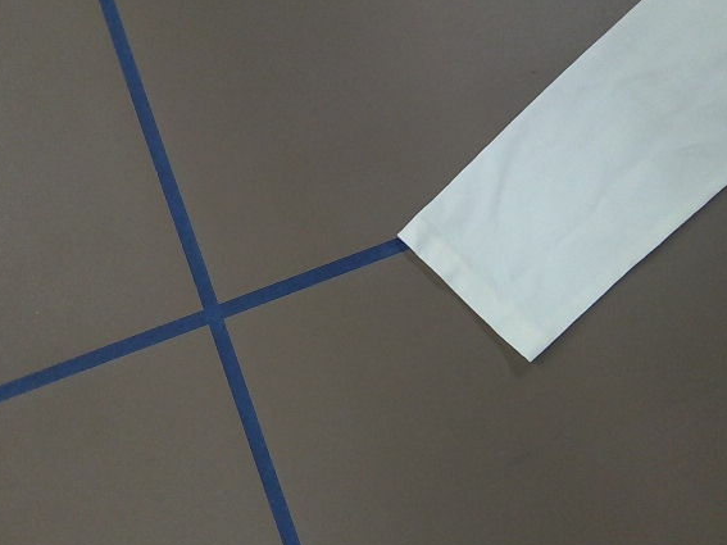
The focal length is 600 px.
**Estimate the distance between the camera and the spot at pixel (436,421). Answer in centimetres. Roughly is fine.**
About 37cm from the camera.

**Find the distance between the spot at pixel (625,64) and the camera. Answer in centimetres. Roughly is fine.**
Around 40cm.

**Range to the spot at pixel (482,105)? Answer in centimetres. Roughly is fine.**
The spot at pixel (482,105) sits about 40cm away.

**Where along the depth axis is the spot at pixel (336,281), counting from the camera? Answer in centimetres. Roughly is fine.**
Estimated at 39cm.

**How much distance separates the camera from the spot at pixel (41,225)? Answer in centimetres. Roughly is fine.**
Somewhere near 40cm.

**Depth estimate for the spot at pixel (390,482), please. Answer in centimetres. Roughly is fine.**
The spot at pixel (390,482) sits about 37cm away.

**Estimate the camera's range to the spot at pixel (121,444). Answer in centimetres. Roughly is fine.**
Close to 38cm.

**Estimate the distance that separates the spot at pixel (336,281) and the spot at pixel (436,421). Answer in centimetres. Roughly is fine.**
Best guess: 11cm.

